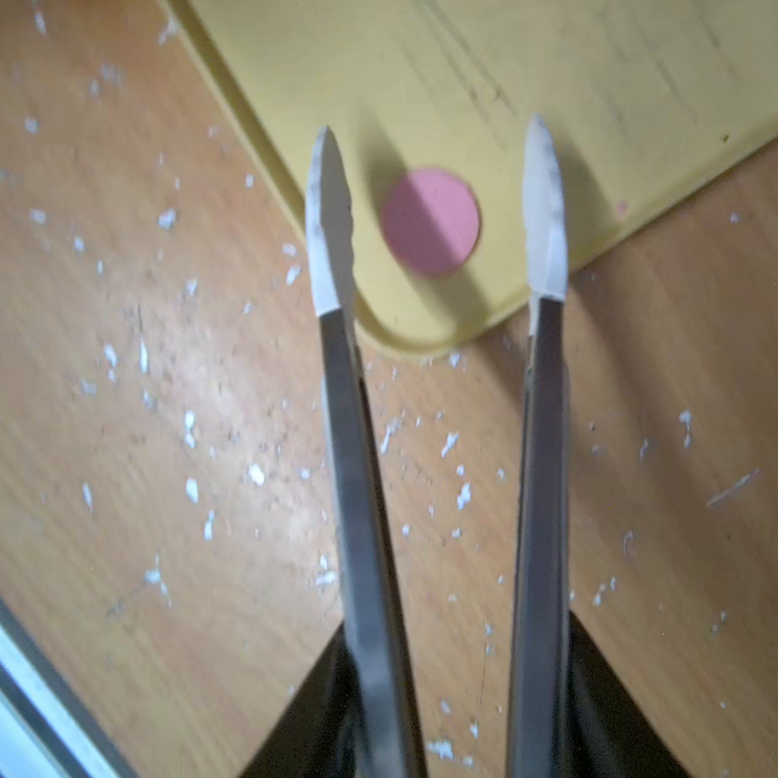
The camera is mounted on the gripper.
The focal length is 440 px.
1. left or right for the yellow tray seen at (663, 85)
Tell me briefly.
I'd say right.
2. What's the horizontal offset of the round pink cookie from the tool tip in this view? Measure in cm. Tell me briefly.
Maybe 1.0 cm to the left.
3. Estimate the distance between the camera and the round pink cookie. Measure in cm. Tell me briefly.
19.5 cm.
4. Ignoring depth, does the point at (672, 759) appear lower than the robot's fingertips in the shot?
Yes.
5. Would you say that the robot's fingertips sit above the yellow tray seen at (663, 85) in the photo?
No.
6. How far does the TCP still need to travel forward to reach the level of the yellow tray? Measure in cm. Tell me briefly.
17.4 cm along the approach axis.
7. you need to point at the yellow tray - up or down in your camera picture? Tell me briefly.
That's a move up.
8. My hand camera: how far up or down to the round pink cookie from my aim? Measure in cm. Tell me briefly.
The round pink cookie is 6.3 cm up.
